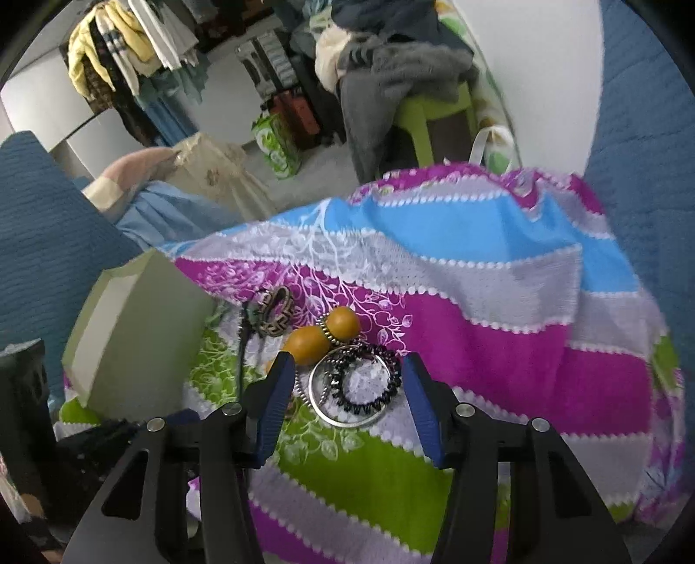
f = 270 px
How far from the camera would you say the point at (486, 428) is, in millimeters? The camera is 67 millimeters from the point at (486, 428).
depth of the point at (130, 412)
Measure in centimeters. Roughly 17.3 centimeters from the viewpoint.
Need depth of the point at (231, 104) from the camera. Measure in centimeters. Maybe 168.8 centimeters.
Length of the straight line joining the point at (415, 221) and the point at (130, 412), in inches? Approximately 13.3 inches.
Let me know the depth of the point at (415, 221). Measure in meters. It's roughly 0.247 meters from the lens.
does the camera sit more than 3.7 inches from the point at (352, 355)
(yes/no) Yes
